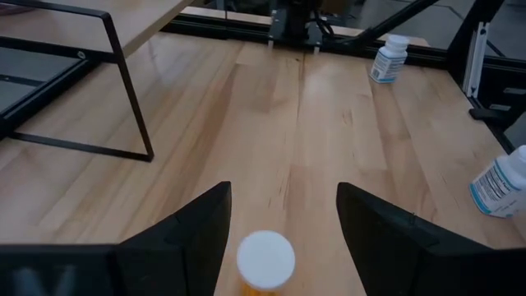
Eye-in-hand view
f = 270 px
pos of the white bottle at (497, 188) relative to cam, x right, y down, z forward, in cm [27.4, 4.5, 31.0]
